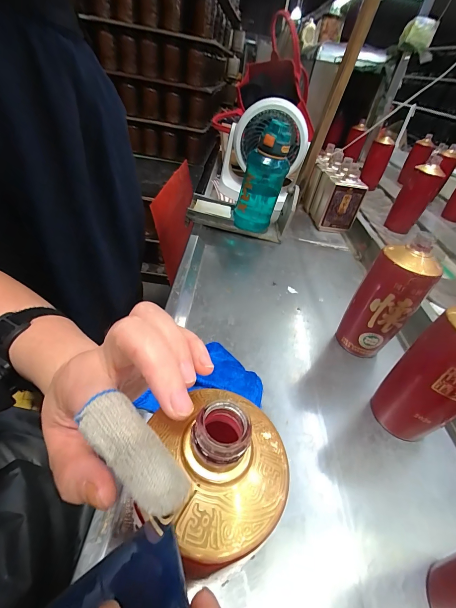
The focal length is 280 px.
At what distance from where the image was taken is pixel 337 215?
79.6cm

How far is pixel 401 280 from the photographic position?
37.7 centimetres

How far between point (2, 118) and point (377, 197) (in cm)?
114.8

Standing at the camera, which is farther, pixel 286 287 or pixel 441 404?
pixel 286 287

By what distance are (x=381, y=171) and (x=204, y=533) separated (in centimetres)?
142.5

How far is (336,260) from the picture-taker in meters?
0.725

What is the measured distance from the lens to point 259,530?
4.85 inches

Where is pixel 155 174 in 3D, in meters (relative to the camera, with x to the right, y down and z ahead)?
(-0.351, -0.625, 1.376)

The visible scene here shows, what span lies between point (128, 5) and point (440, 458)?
170.1cm

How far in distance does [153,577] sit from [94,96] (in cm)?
51.3

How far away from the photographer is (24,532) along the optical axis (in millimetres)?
252

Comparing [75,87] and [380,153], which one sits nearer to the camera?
[75,87]

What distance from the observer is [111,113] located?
1.410 feet

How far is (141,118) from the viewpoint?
4.782 feet

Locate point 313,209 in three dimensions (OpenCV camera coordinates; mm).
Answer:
(273, -302, 909)

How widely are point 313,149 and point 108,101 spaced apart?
0.409m

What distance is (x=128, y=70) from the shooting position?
1.312 m

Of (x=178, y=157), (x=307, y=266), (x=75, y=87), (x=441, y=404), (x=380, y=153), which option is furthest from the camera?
(x=178, y=157)

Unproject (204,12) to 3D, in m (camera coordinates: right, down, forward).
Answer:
(-0.086, -1.083, 1.057)

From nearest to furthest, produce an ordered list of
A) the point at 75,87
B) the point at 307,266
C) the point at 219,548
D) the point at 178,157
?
the point at 219,548
the point at 75,87
the point at 307,266
the point at 178,157

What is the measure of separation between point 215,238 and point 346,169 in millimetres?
427

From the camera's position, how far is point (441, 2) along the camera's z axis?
3.915 ft

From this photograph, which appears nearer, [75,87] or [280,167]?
[75,87]
